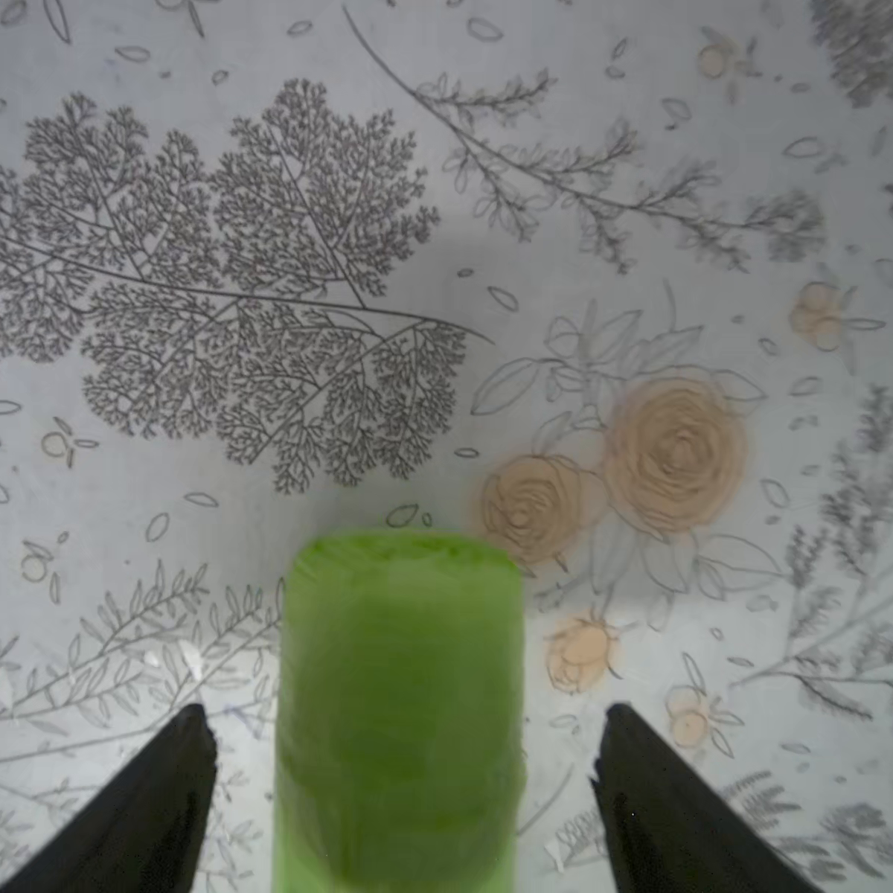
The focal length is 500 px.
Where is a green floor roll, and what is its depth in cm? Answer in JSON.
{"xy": [397, 618], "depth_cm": 8.5}
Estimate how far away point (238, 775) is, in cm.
12.7
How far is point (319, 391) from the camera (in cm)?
12.2
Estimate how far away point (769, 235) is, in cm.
12.9
